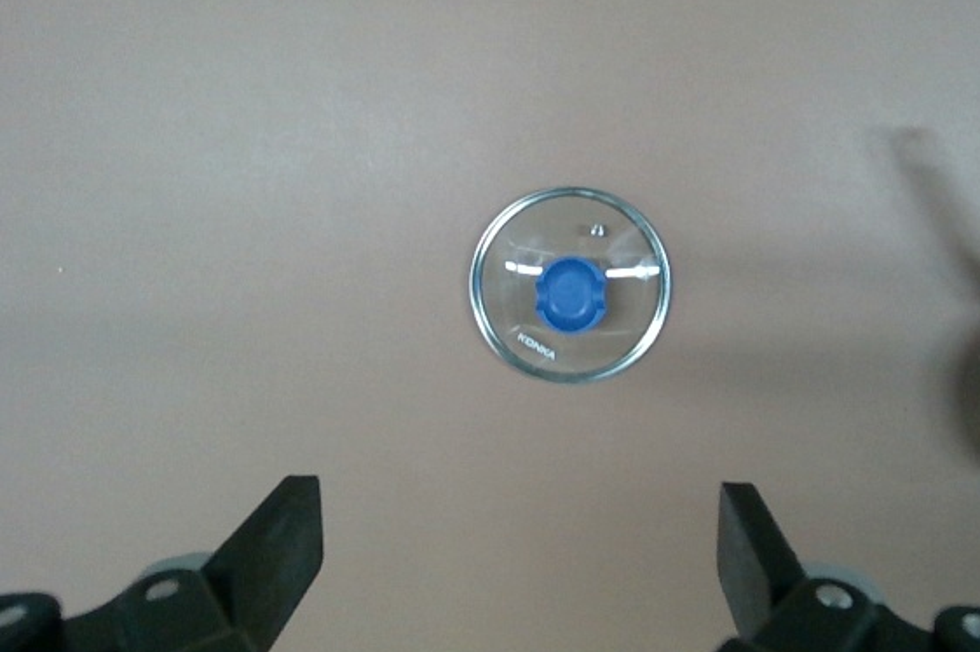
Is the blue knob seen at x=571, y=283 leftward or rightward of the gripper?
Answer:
Going by the photo, right.
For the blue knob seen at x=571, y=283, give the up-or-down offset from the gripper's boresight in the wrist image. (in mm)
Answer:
Move 16 mm up.
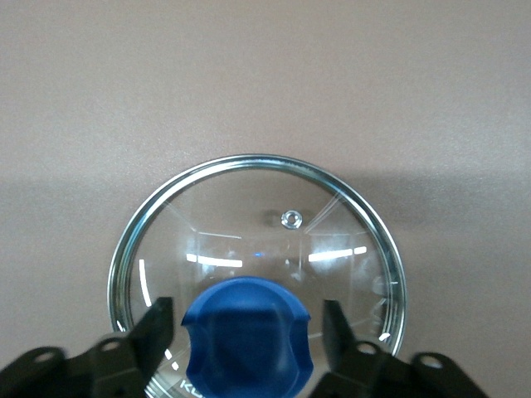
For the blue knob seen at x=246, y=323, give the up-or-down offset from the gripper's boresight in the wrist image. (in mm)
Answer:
Move 14 mm up.
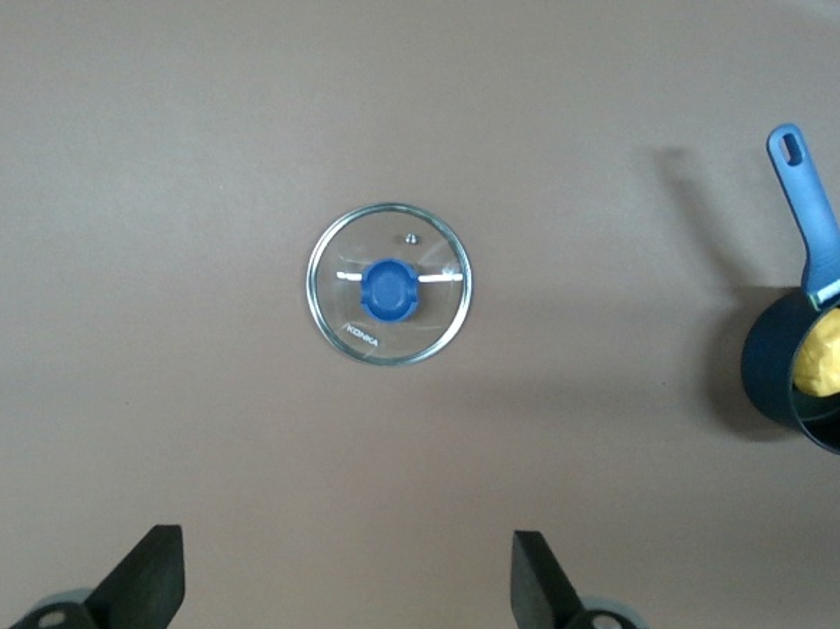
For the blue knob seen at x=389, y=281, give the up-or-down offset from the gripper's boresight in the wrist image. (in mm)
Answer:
Move 96 mm up.
